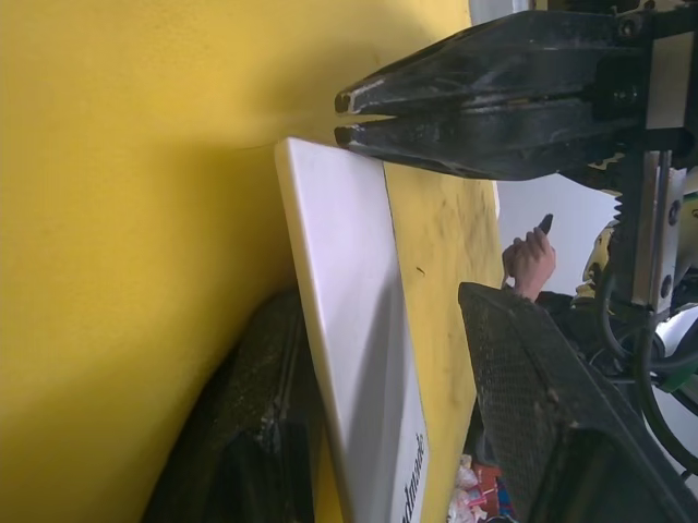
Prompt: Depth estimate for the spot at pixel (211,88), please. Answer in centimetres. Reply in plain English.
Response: The picture puts the spot at pixel (211,88) at a depth of 7.4 cm.

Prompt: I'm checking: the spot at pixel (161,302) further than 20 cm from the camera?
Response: no

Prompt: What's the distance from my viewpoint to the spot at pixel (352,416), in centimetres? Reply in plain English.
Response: The z-distance from the camera to the spot at pixel (352,416) is 6.9 cm.

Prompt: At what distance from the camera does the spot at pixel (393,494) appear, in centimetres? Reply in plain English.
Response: From where the picture was taken, the spot at pixel (393,494) is about 8.6 cm away.

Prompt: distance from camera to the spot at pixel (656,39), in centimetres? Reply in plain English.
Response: The scene depth at the spot at pixel (656,39) is 9.1 cm.

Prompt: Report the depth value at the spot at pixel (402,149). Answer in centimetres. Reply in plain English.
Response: The spot at pixel (402,149) sits 7.5 cm from the camera.

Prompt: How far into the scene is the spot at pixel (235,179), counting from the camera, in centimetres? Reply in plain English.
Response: The depth of the spot at pixel (235,179) is 7.6 cm.

